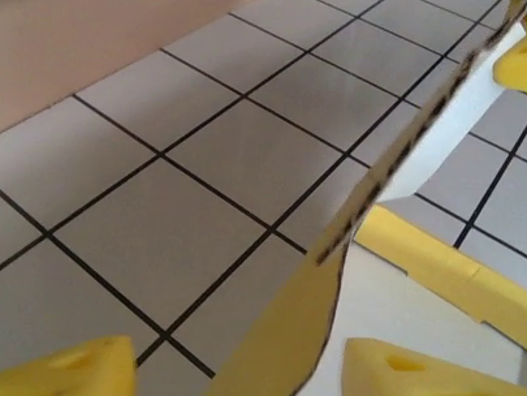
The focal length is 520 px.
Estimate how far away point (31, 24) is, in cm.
34.8
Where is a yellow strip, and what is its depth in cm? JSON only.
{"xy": [487, 296], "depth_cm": 29.1}
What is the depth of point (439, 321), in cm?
30.1
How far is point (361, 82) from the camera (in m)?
0.465
